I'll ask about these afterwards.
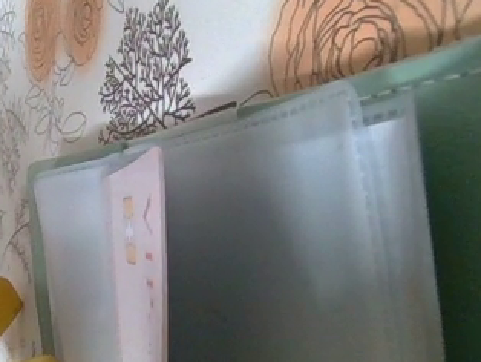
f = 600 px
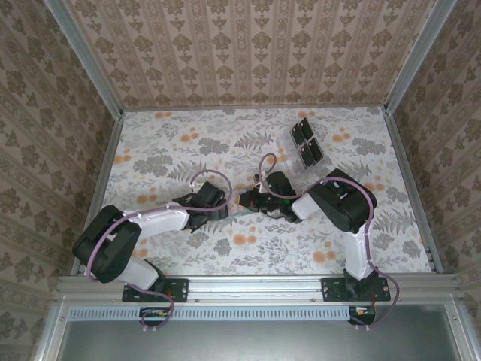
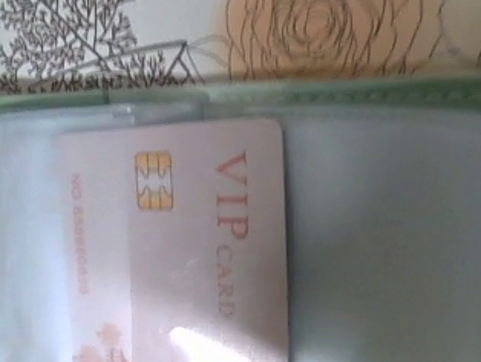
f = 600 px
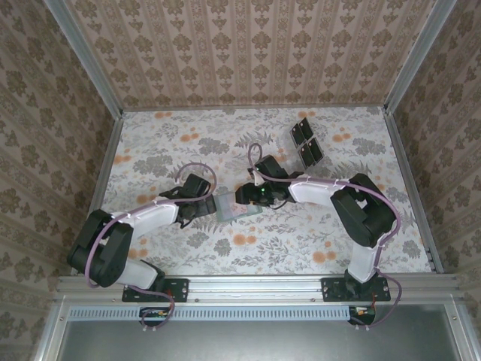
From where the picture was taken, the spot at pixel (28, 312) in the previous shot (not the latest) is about 5.6 inches away.
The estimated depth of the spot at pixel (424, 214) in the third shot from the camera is 3.8 inches.
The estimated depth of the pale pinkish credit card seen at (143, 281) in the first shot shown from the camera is 4.5 inches.
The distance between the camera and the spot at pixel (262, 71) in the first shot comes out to 3.8 inches.
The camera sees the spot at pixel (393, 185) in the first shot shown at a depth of 2.9 inches.
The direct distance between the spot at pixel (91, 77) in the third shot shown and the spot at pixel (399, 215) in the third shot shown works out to 3.1 inches.
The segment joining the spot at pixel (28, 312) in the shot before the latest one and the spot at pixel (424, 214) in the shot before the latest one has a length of 3.8 inches.
